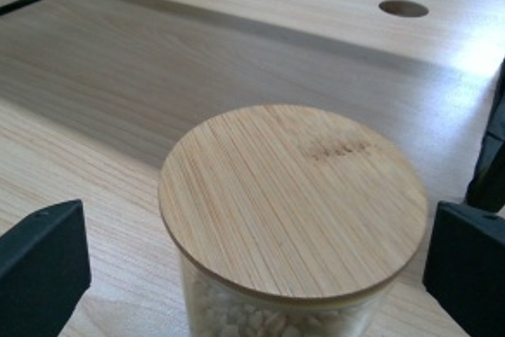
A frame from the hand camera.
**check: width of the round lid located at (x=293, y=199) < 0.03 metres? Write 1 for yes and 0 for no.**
0

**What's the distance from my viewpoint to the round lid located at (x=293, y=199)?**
Close to 9.4 centimetres.

